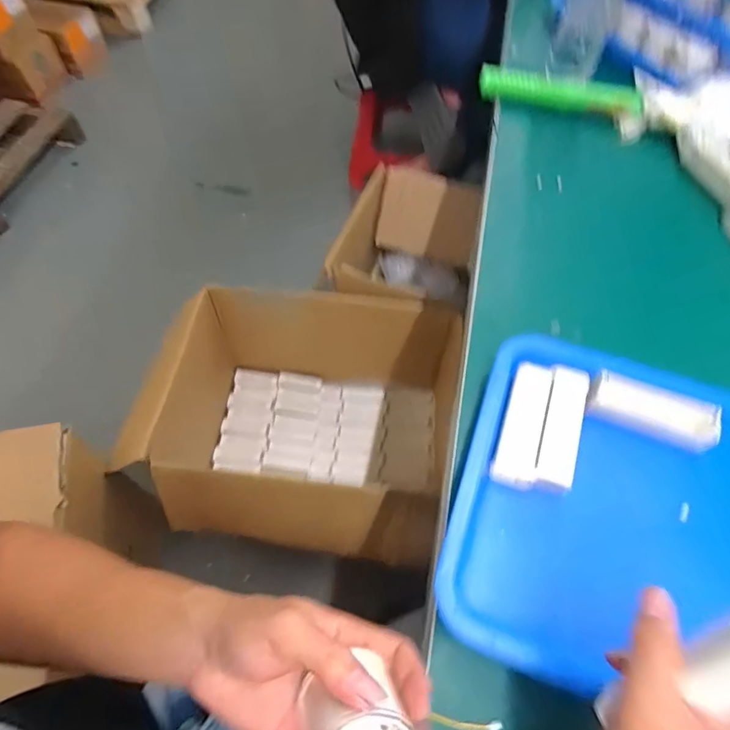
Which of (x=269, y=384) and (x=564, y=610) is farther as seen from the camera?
(x=269, y=384)

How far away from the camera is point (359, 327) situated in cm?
92.9

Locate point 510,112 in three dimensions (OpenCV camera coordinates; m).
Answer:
(0.211, -0.366, 0.686)

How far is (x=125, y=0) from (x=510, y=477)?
2.50m

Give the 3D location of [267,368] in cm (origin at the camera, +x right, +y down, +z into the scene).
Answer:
(-23.0, 0.8, 111.5)

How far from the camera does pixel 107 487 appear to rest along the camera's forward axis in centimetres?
79.8

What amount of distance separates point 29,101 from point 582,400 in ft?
6.96

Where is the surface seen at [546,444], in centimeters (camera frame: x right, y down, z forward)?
(15.4, 6.7, 40.0)

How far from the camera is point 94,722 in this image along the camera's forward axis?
1.205 feet

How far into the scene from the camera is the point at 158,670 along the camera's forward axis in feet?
0.97

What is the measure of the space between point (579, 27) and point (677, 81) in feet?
0.49

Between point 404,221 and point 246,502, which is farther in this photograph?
point 404,221

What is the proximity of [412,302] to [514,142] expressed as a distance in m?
0.31

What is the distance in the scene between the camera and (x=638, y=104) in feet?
2.10

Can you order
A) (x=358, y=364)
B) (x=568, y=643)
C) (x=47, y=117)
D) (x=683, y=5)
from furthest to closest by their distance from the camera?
(x=47, y=117) → (x=358, y=364) → (x=683, y=5) → (x=568, y=643)

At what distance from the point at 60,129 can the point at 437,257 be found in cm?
144.6

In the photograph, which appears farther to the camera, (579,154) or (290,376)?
(290,376)

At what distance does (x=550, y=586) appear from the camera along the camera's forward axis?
1.394 ft

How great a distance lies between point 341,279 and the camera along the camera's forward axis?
92.0 cm

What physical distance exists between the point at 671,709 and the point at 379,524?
57.8cm

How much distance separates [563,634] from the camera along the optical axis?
0.40m

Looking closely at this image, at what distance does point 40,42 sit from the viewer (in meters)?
1.78

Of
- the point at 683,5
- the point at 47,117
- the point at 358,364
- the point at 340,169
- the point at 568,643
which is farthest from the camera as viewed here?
the point at 340,169
